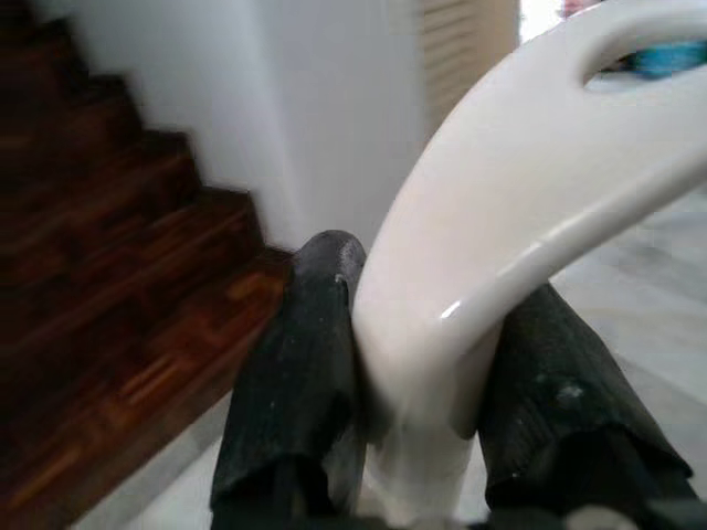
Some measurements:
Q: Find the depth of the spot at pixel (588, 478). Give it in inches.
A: 3.1 in
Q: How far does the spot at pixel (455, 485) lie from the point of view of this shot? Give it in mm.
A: 88 mm
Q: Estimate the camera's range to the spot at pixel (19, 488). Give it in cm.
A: 78.1 cm
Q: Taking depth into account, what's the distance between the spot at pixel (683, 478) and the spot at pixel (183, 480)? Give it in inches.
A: 38.3 in
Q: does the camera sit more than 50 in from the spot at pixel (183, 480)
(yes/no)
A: no
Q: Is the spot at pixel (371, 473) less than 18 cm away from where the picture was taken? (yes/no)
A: yes
